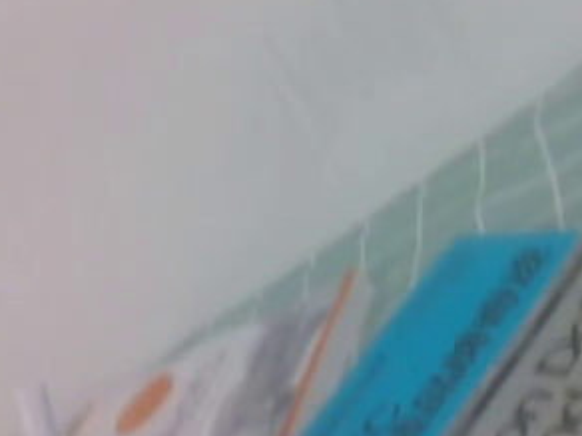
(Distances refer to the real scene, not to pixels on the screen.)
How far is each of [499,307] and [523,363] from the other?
5.2 centimetres

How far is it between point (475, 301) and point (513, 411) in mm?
98

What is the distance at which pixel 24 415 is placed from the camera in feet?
1.852

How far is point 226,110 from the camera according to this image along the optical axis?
2.608 ft

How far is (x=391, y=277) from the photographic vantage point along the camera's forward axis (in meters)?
0.714

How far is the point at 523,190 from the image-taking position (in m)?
0.679

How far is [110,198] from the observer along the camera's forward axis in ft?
2.744

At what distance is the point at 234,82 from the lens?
0.785m

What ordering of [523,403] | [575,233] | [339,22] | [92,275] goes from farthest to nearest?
[92,275], [339,22], [575,233], [523,403]

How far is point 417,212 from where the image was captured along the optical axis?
764 mm

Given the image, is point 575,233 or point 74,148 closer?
point 575,233

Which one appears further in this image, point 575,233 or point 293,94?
point 293,94

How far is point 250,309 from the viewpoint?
2.747 ft

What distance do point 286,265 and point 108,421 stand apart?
0.521 feet

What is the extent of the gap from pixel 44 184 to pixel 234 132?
138mm

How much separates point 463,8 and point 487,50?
0.032m

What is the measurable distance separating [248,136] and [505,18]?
0.186 m

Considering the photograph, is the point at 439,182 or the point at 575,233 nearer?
the point at 575,233

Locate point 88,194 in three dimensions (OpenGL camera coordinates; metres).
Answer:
(-0.138, 0.016, -0.836)

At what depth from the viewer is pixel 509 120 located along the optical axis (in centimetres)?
77.5

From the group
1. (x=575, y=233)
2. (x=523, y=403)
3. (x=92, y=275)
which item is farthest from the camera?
(x=92, y=275)

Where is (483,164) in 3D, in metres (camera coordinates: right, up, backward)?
(0.120, 0.034, -0.748)

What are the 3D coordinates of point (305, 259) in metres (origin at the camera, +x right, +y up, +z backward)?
(0.010, -0.029, -0.838)
